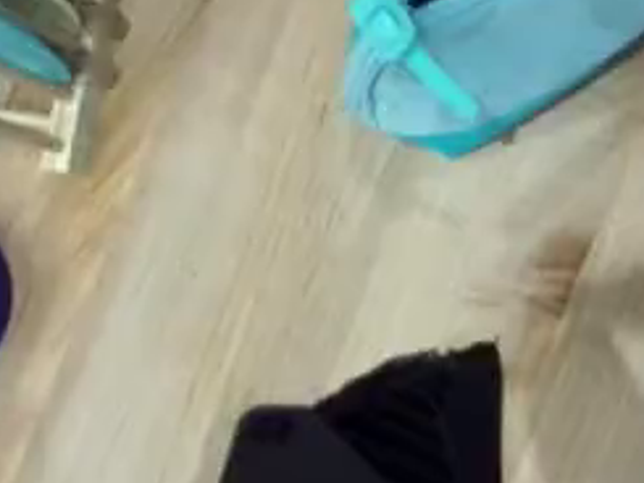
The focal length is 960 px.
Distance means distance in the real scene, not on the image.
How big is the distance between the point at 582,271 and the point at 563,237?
0.058 ft

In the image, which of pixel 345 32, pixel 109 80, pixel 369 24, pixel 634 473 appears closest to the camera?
pixel 369 24

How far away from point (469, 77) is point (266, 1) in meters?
0.151

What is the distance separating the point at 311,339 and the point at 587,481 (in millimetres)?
146

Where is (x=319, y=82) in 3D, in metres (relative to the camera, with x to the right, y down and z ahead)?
(0.000, -0.076, 0.476)

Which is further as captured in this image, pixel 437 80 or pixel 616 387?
pixel 616 387

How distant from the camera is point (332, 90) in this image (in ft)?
1.548

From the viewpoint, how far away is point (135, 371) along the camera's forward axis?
19.69 inches

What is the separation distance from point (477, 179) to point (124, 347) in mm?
198

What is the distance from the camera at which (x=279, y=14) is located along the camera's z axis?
0.488 m

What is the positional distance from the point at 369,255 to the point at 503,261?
65mm

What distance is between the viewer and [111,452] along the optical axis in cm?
50.0

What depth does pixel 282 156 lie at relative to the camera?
47.9 cm

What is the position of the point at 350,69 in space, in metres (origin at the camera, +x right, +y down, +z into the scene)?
(0.013, -0.070, 0.398)

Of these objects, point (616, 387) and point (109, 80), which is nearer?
point (616, 387)

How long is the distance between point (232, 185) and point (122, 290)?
79mm

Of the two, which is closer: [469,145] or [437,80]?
[437,80]

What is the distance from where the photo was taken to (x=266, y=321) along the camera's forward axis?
473 mm

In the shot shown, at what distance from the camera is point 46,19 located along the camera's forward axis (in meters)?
0.476

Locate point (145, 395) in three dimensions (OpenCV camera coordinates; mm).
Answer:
(-85, 77, 496)

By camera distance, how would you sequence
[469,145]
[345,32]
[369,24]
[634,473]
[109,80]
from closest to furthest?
[369,24]
[634,473]
[469,145]
[345,32]
[109,80]

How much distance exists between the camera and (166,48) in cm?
51.3

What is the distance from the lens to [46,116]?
53.2 cm
